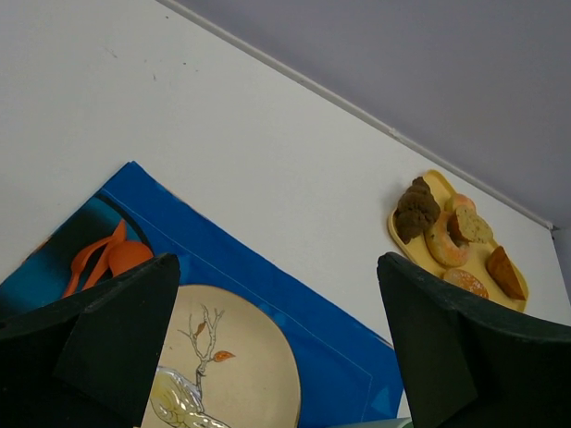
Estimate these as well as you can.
The z-distance from the camera to the point at (221,141) is 475 mm.
The point at (551,79) sits 583 mm from the camera.
From where the picture was taken, the point at (336,257) is about 488 mm away.
From the camera's viewpoint, the farther of the point at (507,386) and the point at (364,67) is the point at (364,67).
The vector from the point at (521,106) to the point at (221,141) has a length of 537 mm.
The point at (364,67) and the point at (507,386) are 630 mm apart.
